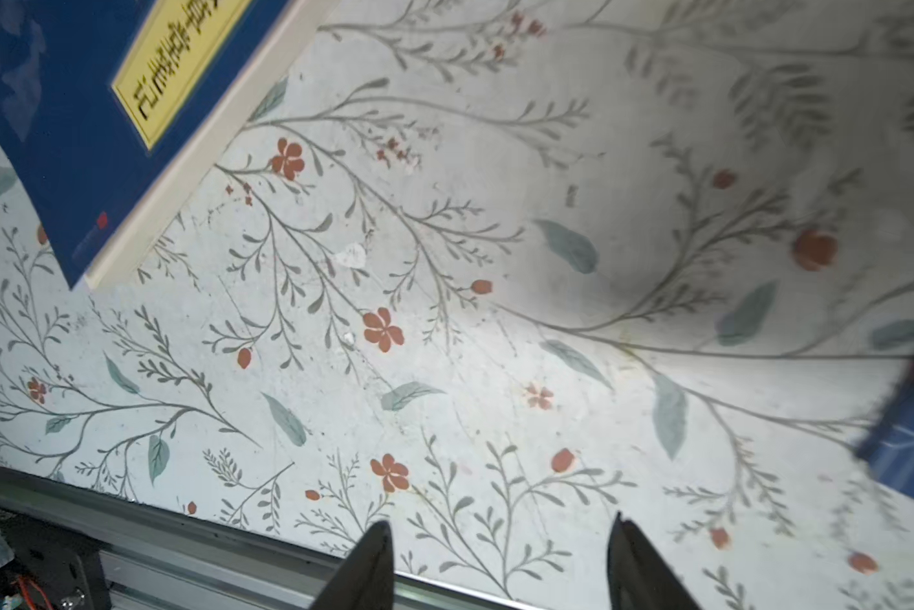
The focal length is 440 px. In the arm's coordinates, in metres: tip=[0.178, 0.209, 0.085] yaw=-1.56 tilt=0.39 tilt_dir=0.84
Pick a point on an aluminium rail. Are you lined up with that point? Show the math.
Aluminium rail: at (228, 566)
Going straight down, the gripper lands at: (570, 403)
Error right in the picture ≈ -0.187 m
Error up in the picture ≈ -0.116 m
Picture right, in the arm's axes = (cos(yaw), sin(yaw)) = (cos(-1.56), sin(-1.56)) = (0.011, -1.000)
Picture up, in the arm's axes = (-sin(yaw), cos(yaw)) = (1.000, 0.011)
Move = error right × picture right + error up × picture up = -0.187 × (0.011, -1.000) + (-0.116) × (1.000, 0.011) = (-0.118, 0.186) m
Target = tip + move = (0.178, 0.209) + (-0.118, 0.186) = (0.060, 0.395) m
Length of the move = √((-0.118)² + 0.186²) = 0.220 m
Lined up (within 0.02 m)? 0.220 ≥ 0.02, so no
